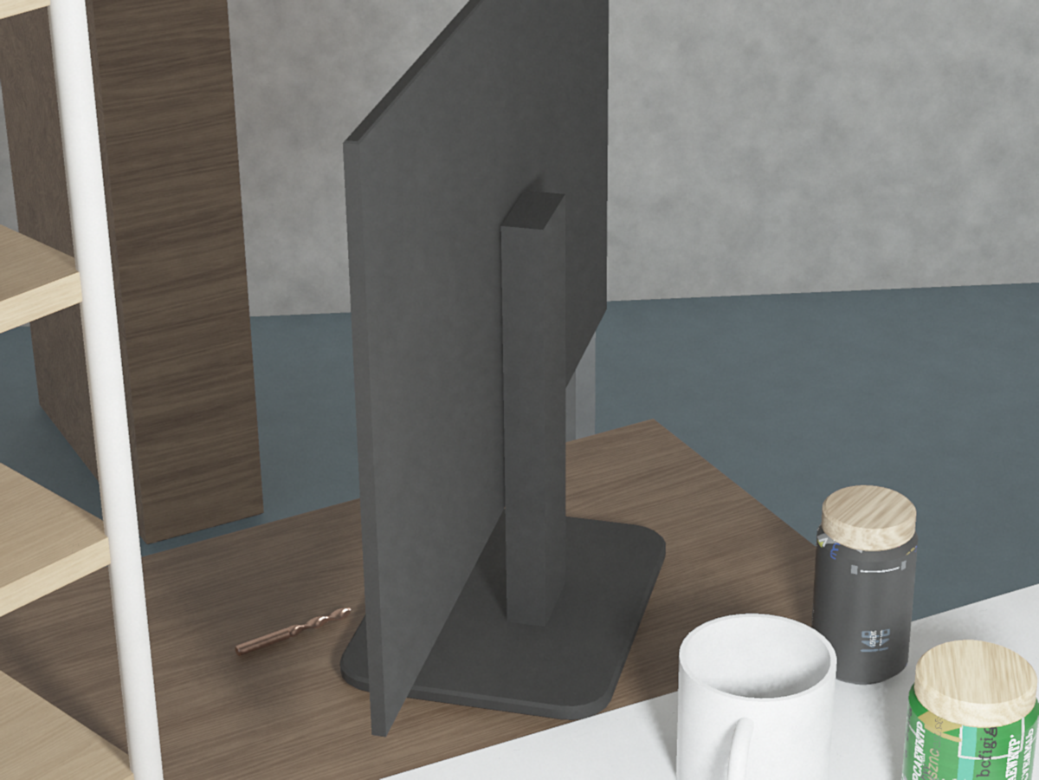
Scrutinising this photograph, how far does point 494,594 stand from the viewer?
1469 mm

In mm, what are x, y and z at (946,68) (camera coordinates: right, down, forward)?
(690, -518, 3698)

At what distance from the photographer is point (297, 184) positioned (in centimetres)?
370.0

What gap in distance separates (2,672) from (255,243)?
2.392 meters

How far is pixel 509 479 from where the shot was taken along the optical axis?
1.393 meters

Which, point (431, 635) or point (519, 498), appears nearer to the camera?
point (431, 635)

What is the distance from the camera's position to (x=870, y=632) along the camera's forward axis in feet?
4.489

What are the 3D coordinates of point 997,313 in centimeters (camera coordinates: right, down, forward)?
(79.0, -12.7, 378.2)

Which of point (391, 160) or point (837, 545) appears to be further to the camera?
point (837, 545)

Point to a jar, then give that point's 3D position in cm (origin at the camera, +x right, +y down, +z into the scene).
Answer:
[866, 581], at (20.5, 11.3, 135.2)

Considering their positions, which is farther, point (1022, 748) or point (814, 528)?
point (814, 528)

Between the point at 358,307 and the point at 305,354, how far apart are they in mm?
2601

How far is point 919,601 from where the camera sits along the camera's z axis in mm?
3005

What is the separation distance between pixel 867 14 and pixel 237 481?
1.279 m

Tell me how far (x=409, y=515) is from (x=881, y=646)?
33.8 cm

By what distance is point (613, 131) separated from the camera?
370.2 centimetres

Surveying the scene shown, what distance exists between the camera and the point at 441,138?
117.9 centimetres

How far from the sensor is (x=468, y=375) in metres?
1.287
